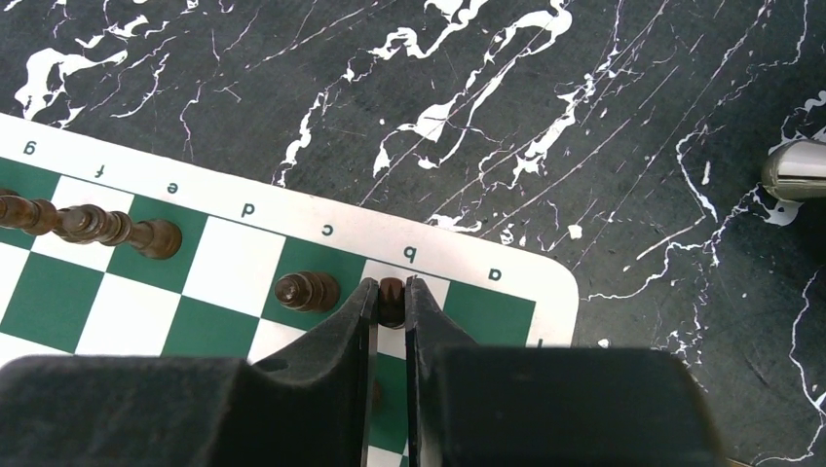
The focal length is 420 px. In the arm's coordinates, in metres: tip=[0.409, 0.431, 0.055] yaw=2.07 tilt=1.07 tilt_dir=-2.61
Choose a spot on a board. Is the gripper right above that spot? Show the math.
Board: at (95, 301)
Spot straight below the gripper: (391, 287)
Error right in the image ≈ -0.134 m
Error up in the image ≈ -0.002 m
Image right, in the arm's axes = (cos(yaw), sin(yaw)) = (cos(2.07), sin(2.07)) = (-0.479, 0.878)
Image up, in the arm's axes = (-sin(yaw), cos(yaw)) = (-0.878, -0.479)
Move = error right × image right + error up × image up = -0.134 × (-0.479, 0.878) + (-0.002) × (-0.878, -0.479) = (0.066, -0.117) m
Target = tip + move = (0.409, 0.431) + (0.066, -0.117) = (0.475, 0.314) m
Length of the move = √(0.066² + (-0.117)²) = 0.134 m
Lined up (within 0.02 m)? 0.134 ≥ 0.02, so no
